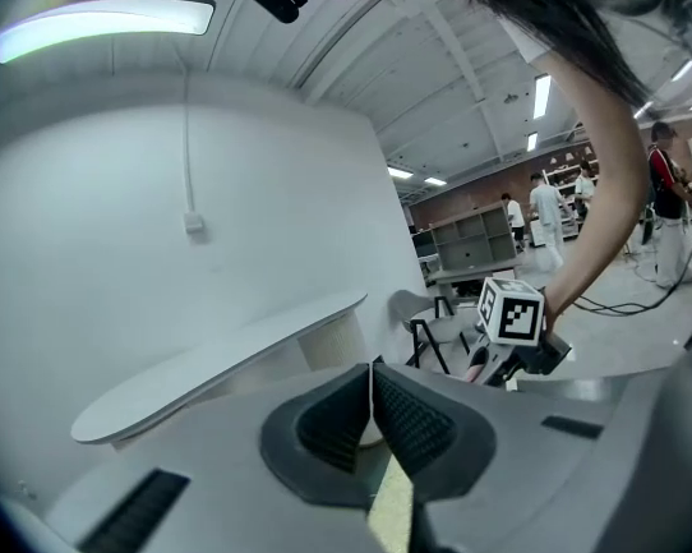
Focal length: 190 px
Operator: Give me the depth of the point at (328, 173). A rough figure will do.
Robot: 1.5 meters
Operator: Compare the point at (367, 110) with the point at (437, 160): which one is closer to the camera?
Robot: the point at (367, 110)
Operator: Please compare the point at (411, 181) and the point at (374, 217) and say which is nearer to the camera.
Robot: the point at (374, 217)
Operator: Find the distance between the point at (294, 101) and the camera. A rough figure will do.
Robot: 1.3 meters
